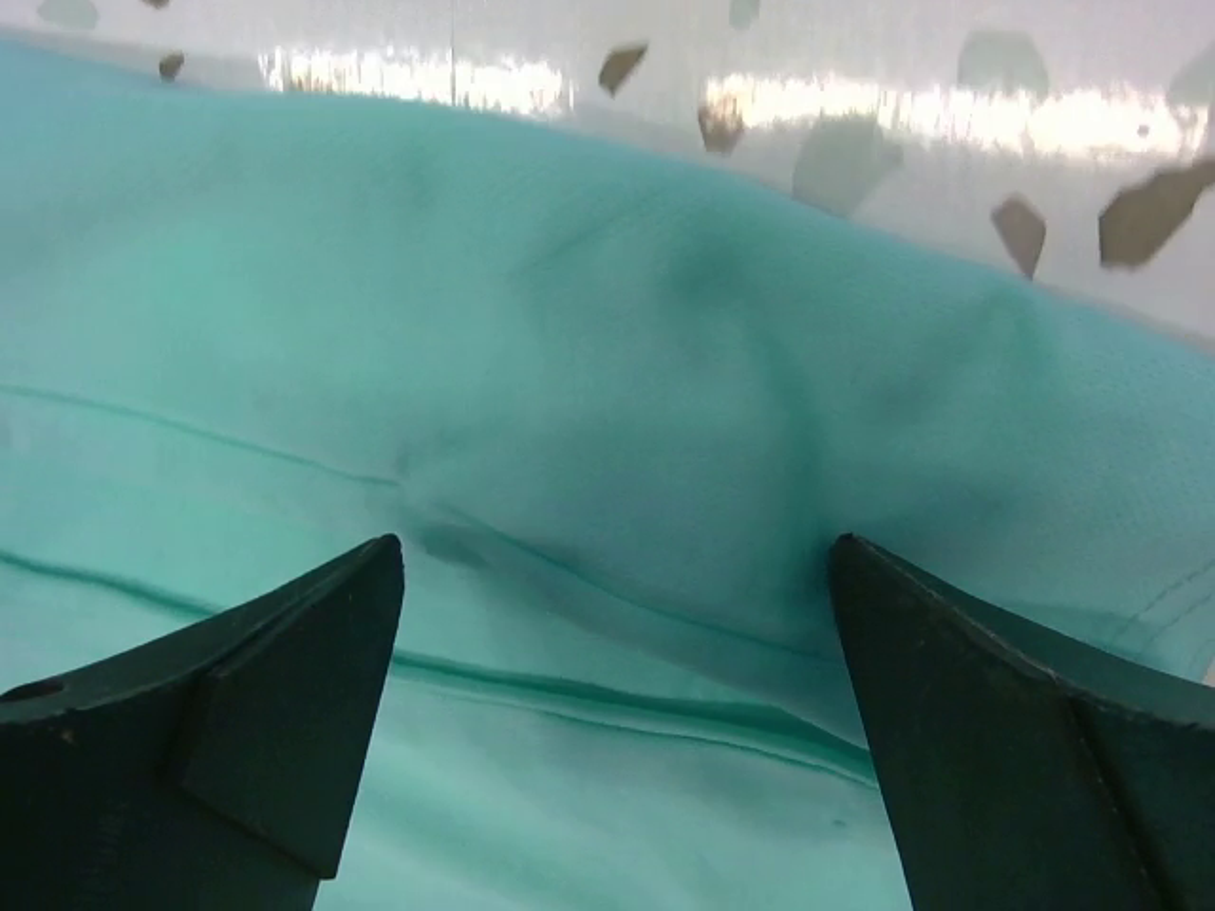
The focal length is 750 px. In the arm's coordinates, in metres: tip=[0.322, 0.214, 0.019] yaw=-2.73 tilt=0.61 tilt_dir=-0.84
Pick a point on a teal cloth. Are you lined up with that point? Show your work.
Teal cloth: pixel (610, 374)
Where the gripper would land if lowered vertically: (618, 552)
Gap right in the picture: about -0.002 m
Gap up in the picture: about 0.036 m
Picture right, in the arm's axes = (cos(yaw), sin(yaw)) = (cos(-2.73), sin(-2.73)) = (-0.916, -0.400)
Picture up, in the arm's axes = (-sin(yaw), cos(yaw)) = (0.400, -0.916)
Move = gap right * picture right + gap up * picture up = -0.002 * (-0.916, -0.400) + 0.036 * (0.400, -0.916) = (0.016, -0.032) m
Target = tip + move = (0.322, 0.214) + (0.016, -0.032) = (0.338, 0.182) m
Distance to move = sqrt(0.016^2 + (-0.032)^2) = 0.036 m
Lined up (within 0.02 m)? 0.036 >= 0.02, so no
